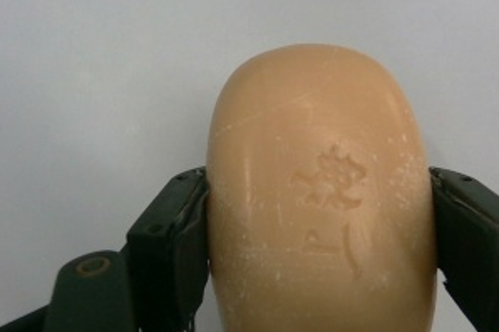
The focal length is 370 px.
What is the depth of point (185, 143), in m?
0.164
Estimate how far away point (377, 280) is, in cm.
7.6
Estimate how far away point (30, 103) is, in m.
0.158
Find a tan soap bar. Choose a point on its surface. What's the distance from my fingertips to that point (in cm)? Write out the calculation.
Where the fingertips would meet: at (317, 193), depth ≈ 11.2 cm
Tan soap bar: at (322, 240), depth ≈ 7.6 cm
Forward = object depth - fingertip depth = 7.6 - 11.2 = -3.6 cm
Right of the fingertips ≈ -0.2 cm
Down from the fingertips ≈ 0.8 cm
Straight-line distance = √(forward² + right² + down²) = √((-3.6)² + (-0.2)² + 0.8²) = 3.7 cm
